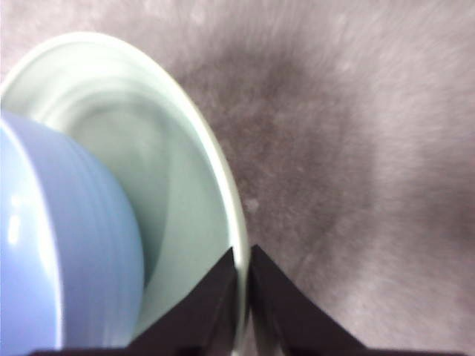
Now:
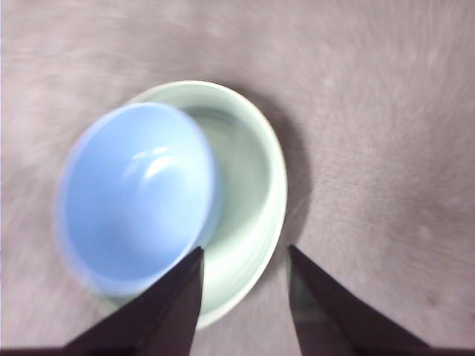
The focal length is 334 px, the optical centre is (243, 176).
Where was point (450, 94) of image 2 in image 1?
out of view
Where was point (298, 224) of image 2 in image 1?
[315, 278]
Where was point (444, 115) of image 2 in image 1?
out of view
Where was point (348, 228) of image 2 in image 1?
[391, 287]
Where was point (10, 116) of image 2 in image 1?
out of view
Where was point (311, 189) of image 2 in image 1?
[329, 225]
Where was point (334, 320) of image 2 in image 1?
on the gripper
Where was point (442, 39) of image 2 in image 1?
out of view
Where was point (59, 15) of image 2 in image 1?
[39, 33]
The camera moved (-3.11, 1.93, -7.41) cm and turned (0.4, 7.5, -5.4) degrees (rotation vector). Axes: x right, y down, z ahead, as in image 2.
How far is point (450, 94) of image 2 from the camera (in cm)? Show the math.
In image 1: out of view, so can't triangulate
Depth by eye: about 22.2 cm
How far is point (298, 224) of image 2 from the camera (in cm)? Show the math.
In image 1: (315, 278)
Lens distortion: small
Corrected for the turn = (315, 278) rotated by (-0.4, -7.5, 5.4) degrees = (261, 283)
Parallax in y = 283 - 224 = 59 px
Pixels from centre = 283 - 176 = 107 px
Depth = (focal length * move down - pixels from centre * move ahead) / parallax = (334 * 1.93 - 107 * (-7.41)) / 59 = (644.62 - (-792.87)) / 59 = 1437.49 / 59 = 24.4 cm
